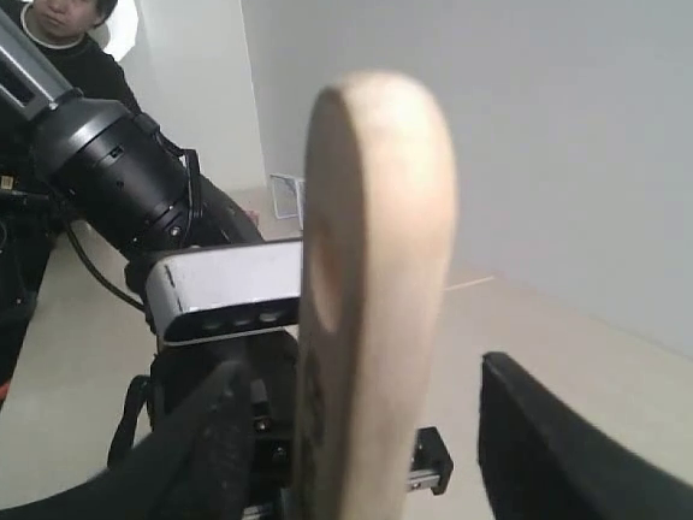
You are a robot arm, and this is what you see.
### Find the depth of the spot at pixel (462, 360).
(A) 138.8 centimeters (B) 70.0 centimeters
B

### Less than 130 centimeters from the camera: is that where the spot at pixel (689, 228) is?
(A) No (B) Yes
B

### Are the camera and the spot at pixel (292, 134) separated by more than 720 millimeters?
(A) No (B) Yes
B

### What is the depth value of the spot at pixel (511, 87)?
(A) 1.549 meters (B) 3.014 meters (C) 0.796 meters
C

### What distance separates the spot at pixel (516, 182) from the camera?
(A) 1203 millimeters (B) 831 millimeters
B

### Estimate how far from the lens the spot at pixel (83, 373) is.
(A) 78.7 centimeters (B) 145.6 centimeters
A

